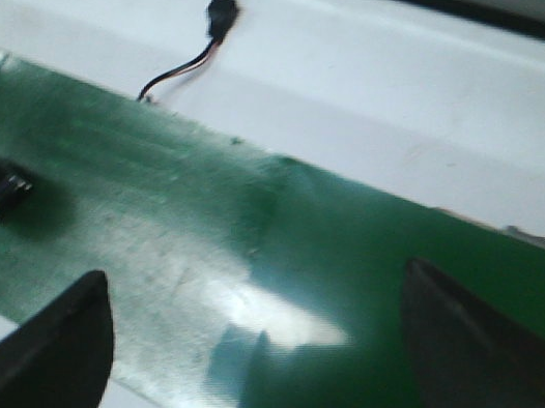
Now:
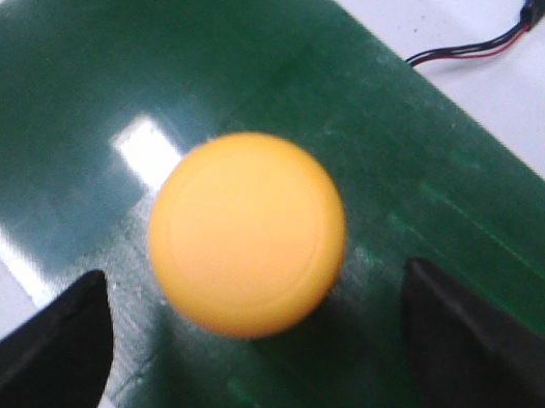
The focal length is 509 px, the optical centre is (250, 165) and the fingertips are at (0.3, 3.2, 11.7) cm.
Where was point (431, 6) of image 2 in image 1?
[143, 47]
